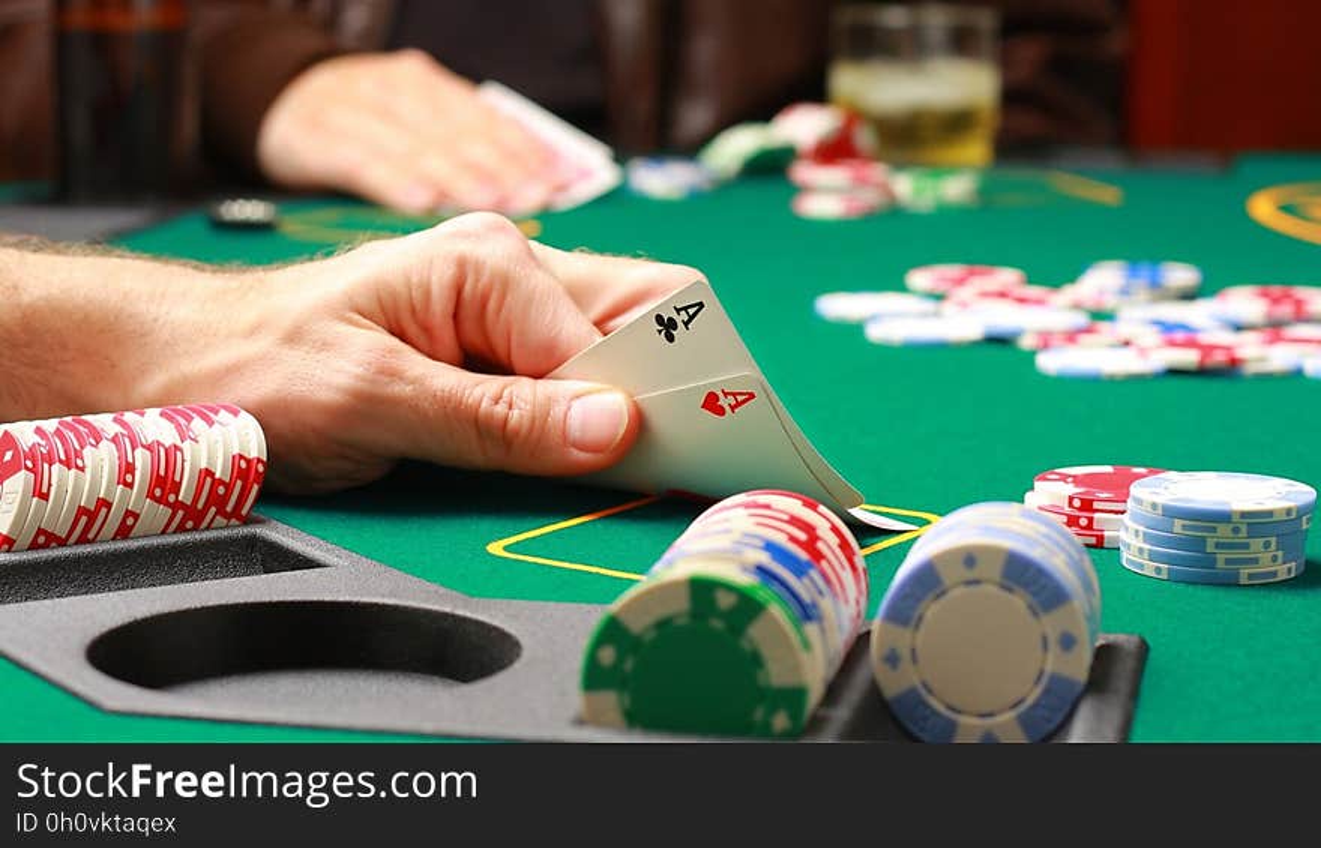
object width the blue poker chip stack located at (988, 626) (m) = 0.038
front-most of the playing card located at (700, 359), the blue poker chip stack located at (988, 626) = blue poker chip stack
